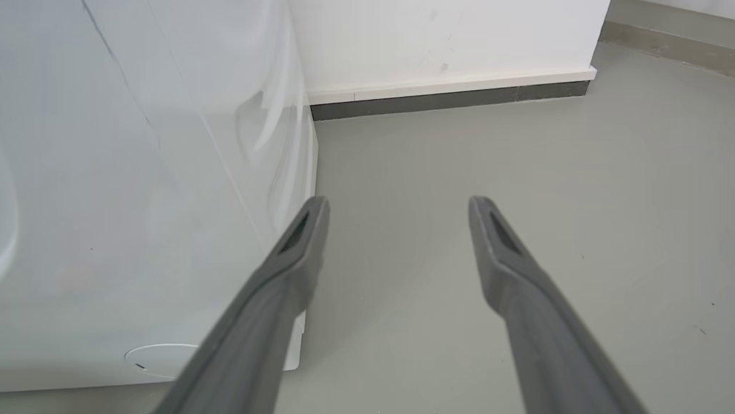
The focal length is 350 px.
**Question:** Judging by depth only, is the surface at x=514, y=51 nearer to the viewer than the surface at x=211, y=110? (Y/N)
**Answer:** N

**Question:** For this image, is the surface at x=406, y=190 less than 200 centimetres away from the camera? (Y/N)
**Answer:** Y

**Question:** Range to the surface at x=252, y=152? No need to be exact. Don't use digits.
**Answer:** thirty-five centimetres

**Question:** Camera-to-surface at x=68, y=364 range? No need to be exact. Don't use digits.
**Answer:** forty centimetres

